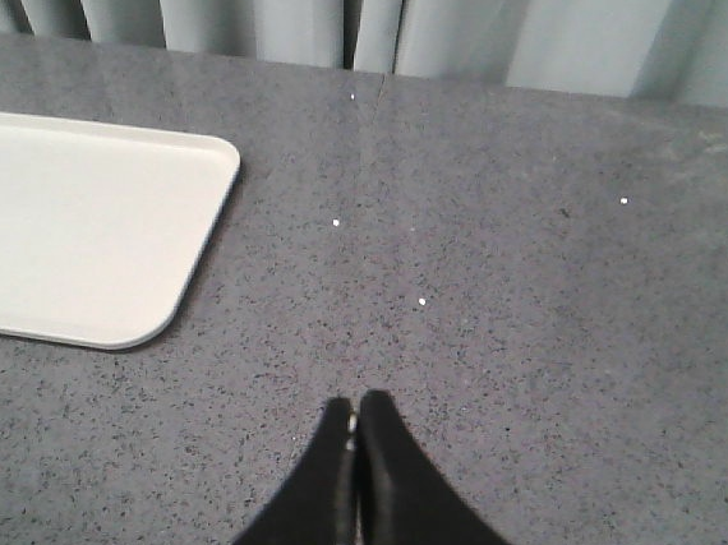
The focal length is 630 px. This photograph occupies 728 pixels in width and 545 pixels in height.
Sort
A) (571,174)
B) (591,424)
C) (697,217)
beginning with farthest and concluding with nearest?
1. (571,174)
2. (697,217)
3. (591,424)

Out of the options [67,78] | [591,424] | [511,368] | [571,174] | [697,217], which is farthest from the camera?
[67,78]

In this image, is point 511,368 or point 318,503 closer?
point 318,503

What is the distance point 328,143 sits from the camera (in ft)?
1.802

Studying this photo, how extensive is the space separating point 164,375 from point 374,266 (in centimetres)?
16.1

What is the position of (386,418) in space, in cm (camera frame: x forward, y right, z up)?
(10.4, 0.4, -2.4)

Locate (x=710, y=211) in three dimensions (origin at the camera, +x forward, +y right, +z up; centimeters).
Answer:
(50.7, 27.4, 4.9)

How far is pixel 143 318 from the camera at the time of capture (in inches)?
15.91

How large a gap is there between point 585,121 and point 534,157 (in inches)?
3.22

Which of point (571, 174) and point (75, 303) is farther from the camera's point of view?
point (571, 174)

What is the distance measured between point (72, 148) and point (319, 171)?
8.18 inches

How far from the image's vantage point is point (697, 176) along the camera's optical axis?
1.767 feet

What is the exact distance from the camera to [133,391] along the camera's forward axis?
37.1 centimetres

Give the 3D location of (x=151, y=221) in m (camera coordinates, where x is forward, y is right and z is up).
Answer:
(0.468, -0.159, 0.038)

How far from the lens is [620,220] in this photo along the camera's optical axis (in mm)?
495

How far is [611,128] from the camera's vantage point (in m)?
0.584

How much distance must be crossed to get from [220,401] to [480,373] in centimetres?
15.9

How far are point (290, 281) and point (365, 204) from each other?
3.92 inches

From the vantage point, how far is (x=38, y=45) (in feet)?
2.118

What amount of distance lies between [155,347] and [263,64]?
36.0cm

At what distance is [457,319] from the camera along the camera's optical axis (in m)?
0.419

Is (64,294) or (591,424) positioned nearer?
(591,424)

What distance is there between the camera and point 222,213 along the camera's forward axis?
1.575 feet
